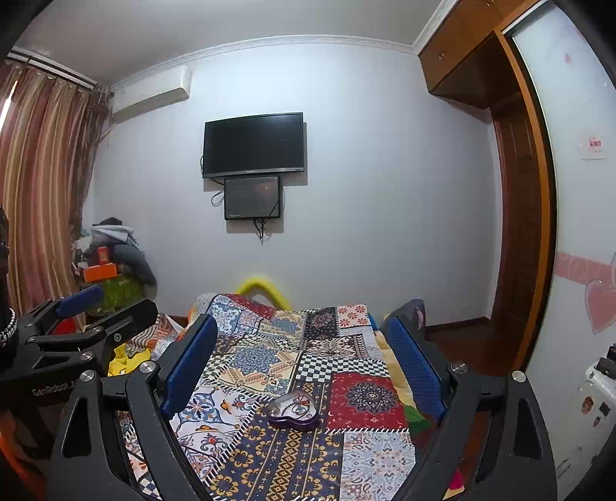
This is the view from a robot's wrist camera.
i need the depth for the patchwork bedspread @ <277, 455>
roughly 29.2 cm

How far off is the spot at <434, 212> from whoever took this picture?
roughly 157.9 cm

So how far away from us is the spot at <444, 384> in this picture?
roughly 7.9 cm

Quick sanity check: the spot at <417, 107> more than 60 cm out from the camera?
yep

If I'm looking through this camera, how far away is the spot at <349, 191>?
roughly 158.2 cm

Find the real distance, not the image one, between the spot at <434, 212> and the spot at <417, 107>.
roughly 85.8 cm

